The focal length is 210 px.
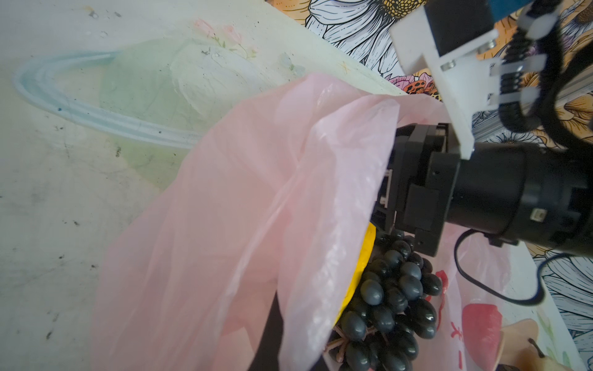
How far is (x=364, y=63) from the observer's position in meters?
0.502

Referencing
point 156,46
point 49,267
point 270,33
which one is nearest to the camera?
point 49,267

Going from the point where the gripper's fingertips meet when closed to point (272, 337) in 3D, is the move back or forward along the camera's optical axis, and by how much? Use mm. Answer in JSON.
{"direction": "back", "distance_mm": 26}

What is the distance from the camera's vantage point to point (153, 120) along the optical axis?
0.182 meters

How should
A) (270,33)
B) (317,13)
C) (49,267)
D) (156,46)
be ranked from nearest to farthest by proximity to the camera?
(49,267), (156,46), (270,33), (317,13)

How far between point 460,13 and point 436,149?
2.71 inches

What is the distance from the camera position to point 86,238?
0.131 meters

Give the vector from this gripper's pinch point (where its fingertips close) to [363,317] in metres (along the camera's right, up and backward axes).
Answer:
(0.061, -0.055, -0.075)

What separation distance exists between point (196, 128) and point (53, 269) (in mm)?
132

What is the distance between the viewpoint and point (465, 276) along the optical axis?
0.681ft

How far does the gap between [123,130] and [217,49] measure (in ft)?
0.495

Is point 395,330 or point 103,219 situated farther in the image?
point 395,330

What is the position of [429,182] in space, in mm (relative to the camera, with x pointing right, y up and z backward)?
(82, -2, -121)

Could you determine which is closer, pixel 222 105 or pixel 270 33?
pixel 222 105

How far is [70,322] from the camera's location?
0.114 m

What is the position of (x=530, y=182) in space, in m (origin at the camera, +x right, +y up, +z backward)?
(0.134, -0.002, -0.116)

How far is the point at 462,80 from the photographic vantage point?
125 millimetres

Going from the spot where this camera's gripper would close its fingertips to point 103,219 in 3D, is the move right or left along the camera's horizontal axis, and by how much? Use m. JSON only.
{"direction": "left", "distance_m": 0.123}

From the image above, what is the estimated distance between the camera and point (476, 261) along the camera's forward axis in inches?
8.56

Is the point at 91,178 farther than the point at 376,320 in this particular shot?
No

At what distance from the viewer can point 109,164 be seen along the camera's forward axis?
152mm

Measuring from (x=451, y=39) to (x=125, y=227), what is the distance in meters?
0.230

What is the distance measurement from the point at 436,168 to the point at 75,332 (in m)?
0.216

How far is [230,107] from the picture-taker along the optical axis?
0.230 m

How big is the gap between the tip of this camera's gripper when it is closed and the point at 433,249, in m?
0.099

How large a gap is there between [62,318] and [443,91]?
247 millimetres

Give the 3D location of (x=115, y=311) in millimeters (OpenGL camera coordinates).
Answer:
(-102, -73, -123)
